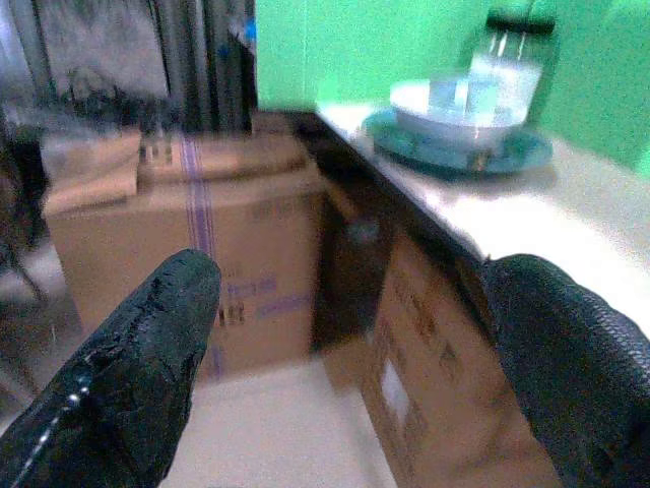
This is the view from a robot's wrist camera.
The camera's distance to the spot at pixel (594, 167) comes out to 20.2in.
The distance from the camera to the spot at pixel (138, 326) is 2.6in.
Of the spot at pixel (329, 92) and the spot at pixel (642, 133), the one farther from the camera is the spot at pixel (329, 92).
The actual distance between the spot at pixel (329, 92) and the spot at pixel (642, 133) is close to 16.4in.
